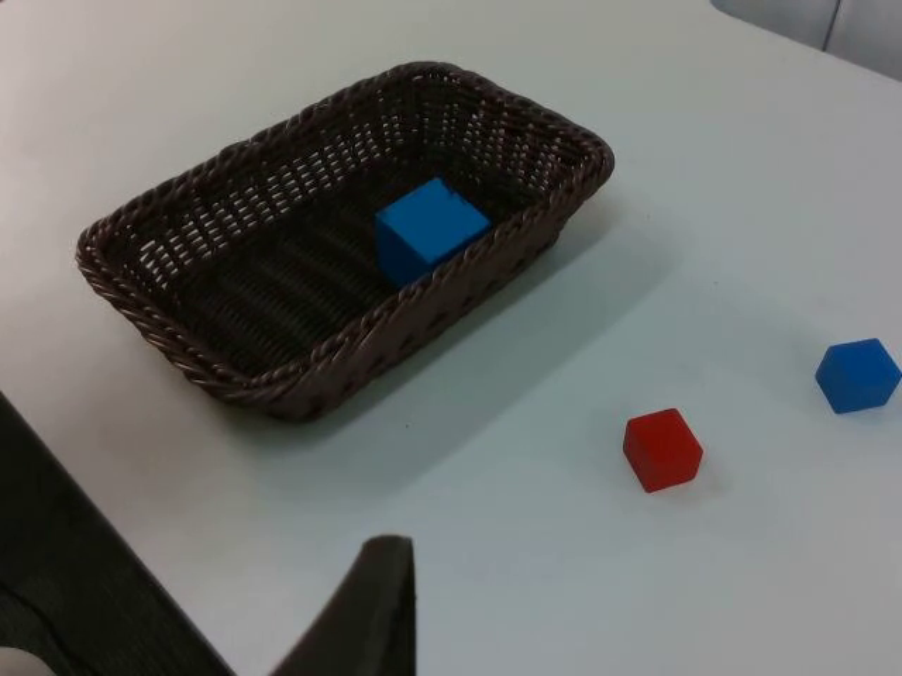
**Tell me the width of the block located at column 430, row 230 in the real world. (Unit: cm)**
About 6.6 cm.

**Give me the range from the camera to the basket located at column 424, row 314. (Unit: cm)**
It's 47.2 cm away.

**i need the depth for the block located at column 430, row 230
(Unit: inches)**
Approximately 19.5 in.

